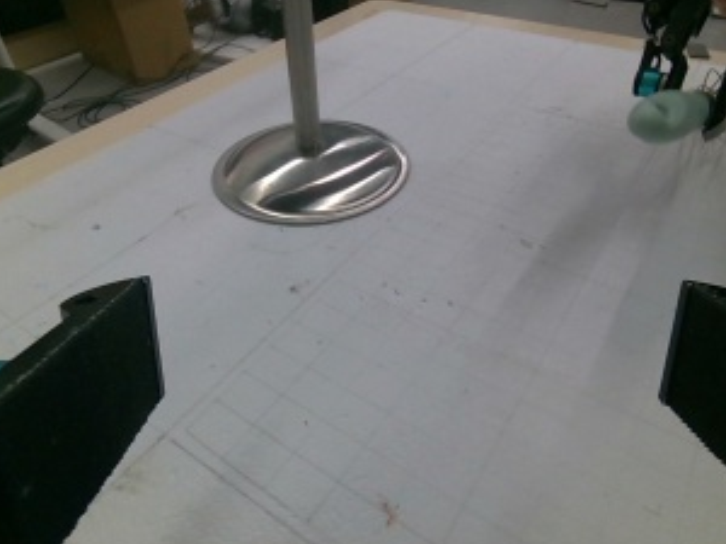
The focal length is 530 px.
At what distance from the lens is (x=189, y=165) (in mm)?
415

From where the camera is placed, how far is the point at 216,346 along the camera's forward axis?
10.81 inches

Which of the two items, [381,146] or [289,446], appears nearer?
[289,446]

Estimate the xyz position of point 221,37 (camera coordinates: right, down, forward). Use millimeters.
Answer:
(-627, -1038, 2307)

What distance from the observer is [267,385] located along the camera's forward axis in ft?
0.839

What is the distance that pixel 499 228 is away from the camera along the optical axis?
0.344 m

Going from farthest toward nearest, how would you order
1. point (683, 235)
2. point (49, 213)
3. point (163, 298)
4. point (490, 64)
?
point (490, 64), point (49, 213), point (683, 235), point (163, 298)

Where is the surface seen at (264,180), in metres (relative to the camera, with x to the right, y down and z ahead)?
(-0.071, -0.067, 0.380)

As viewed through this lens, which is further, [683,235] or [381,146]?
[381,146]

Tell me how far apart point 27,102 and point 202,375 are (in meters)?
1.073

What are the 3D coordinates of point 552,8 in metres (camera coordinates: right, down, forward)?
(0.930, -1.294, 2.566)

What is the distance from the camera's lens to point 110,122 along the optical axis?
48.0 centimetres

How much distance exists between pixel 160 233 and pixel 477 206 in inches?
8.46

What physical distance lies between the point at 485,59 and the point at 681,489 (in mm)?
472

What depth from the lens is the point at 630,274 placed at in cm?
30.8

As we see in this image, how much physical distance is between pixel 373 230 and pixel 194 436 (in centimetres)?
17.0

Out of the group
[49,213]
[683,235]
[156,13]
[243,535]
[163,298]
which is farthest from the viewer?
[156,13]

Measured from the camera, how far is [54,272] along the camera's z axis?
1.058 ft

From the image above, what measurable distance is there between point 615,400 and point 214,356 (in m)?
0.197

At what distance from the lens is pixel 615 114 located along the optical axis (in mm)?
460

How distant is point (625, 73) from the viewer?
0.524 metres

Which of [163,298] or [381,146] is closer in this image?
[163,298]

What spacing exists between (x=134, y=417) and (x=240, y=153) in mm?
356
